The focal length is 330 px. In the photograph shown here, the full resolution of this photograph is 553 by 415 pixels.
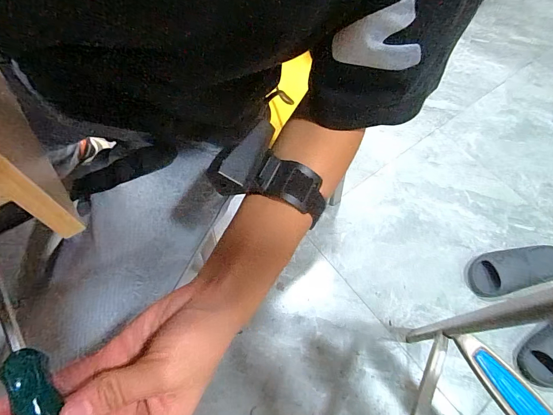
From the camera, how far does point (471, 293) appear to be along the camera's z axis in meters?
0.790

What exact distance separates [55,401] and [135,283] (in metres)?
0.165

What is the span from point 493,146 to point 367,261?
61.0cm

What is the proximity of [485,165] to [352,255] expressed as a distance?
21.29 inches

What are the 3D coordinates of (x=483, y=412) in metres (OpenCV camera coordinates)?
(0.449, 0.443, 0.681)

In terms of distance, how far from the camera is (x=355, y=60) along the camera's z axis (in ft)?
0.786

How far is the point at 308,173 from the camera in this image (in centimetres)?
28.2

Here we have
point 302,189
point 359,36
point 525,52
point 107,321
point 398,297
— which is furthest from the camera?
point 525,52

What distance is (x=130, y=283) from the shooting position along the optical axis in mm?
359

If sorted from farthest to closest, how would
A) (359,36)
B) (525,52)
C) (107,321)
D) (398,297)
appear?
(525,52)
(398,297)
(107,321)
(359,36)

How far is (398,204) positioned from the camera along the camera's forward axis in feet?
3.067

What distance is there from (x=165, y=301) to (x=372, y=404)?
0.647m

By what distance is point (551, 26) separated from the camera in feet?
4.108

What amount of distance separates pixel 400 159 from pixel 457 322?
590 millimetres

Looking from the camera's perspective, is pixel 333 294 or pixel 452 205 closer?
pixel 333 294

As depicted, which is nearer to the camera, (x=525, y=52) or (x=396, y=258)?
(x=396, y=258)

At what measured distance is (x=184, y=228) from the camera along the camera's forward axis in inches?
15.26

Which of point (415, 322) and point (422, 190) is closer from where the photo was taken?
point (415, 322)

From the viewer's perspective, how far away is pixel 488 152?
1.014m

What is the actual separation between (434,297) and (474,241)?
210 millimetres

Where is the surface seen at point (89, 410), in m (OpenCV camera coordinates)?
(-0.103, 0.113, 0.193)

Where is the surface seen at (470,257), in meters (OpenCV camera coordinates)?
(0.517, 0.133, 0.842)

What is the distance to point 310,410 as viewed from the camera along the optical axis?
2.317 ft
